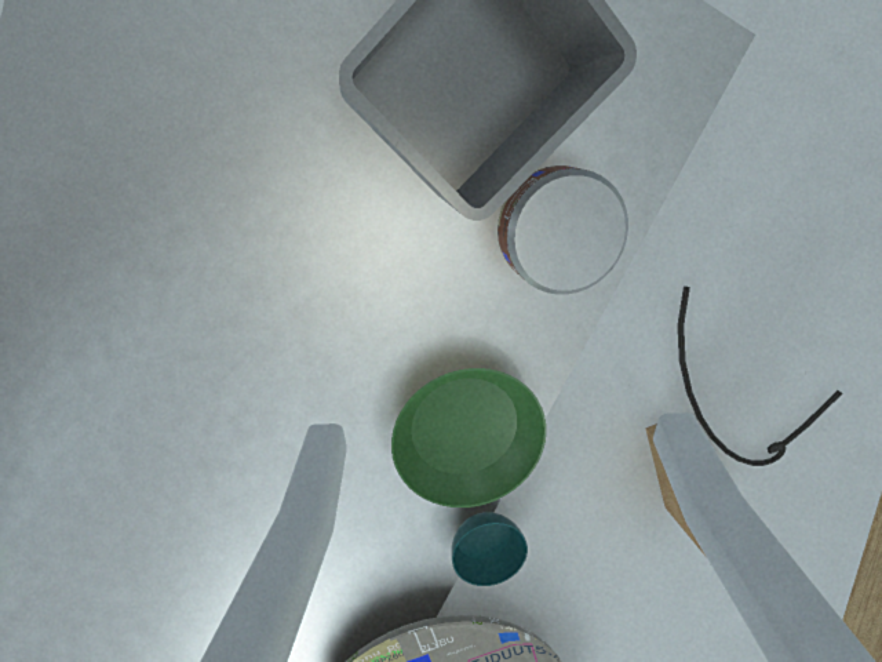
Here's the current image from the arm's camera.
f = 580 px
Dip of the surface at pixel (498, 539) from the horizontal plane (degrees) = 0
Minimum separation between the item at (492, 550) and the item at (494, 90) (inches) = 9.9
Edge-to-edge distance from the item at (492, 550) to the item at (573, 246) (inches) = 7.6
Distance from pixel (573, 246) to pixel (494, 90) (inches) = 4.5
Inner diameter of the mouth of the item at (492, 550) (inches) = 2.4
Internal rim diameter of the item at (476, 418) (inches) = 4.6
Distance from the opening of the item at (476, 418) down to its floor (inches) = 0.8
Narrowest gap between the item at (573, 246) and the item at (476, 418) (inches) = 2.6
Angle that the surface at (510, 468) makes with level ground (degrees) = 51
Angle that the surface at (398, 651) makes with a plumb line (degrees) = 89
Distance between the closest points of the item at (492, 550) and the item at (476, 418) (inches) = 0.6
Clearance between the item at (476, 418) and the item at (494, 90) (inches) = 4.6
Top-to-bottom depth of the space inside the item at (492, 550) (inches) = 0.9
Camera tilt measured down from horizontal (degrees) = 68
